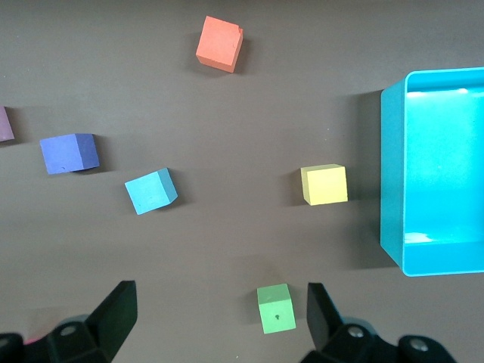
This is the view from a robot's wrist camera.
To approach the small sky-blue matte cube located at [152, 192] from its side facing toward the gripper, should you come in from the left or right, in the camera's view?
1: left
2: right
2
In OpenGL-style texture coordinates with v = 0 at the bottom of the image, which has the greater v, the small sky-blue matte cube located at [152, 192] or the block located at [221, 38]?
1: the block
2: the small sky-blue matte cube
1
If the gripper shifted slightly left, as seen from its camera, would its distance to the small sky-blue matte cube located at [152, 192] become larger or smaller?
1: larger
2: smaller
2
